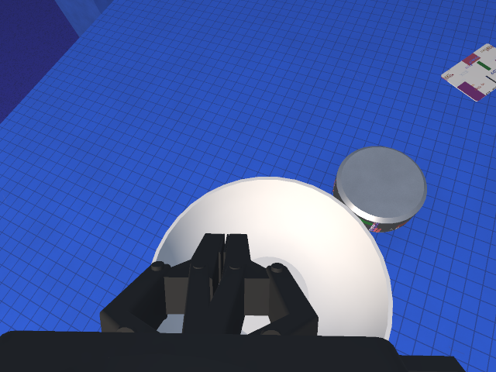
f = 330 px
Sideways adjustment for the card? Right by 28.7 cm.
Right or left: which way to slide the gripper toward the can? Right.
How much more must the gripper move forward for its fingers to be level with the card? About 28.7 cm.
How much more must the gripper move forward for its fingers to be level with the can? About 16.3 cm.
